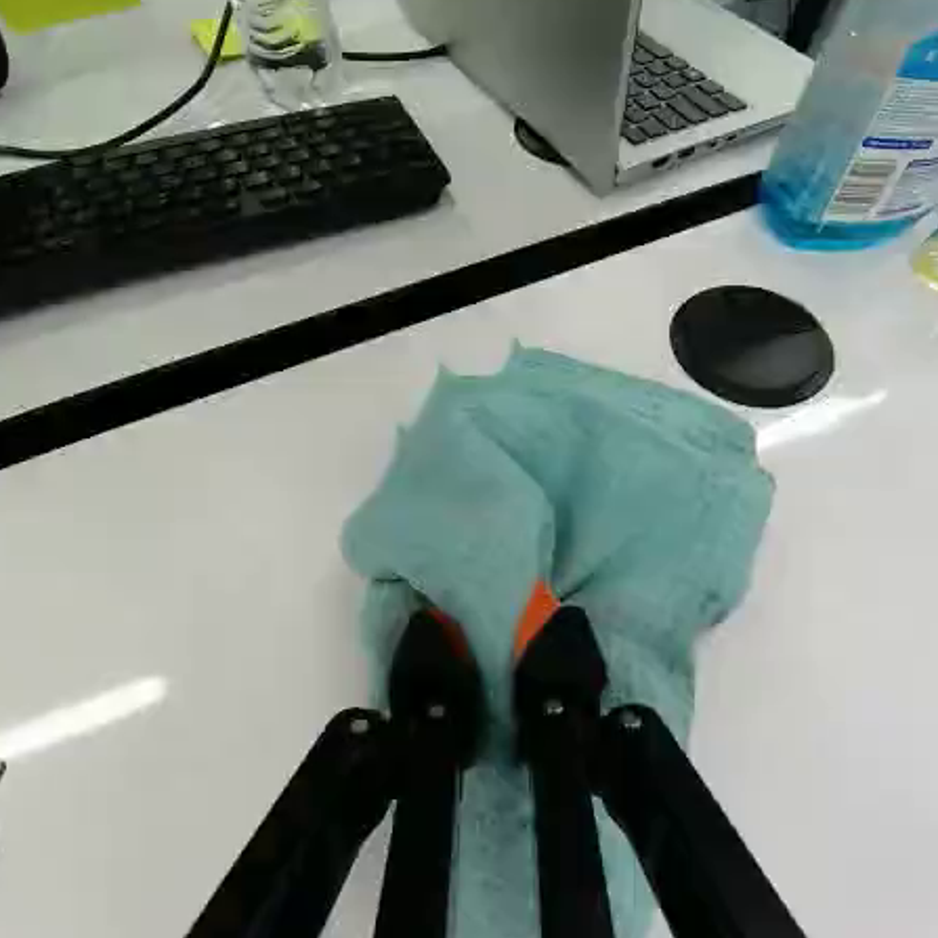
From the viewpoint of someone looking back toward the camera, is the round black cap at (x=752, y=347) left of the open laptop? yes
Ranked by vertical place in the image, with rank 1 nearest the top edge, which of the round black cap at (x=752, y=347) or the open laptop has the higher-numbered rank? the round black cap
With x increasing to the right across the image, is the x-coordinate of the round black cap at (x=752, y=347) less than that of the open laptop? no
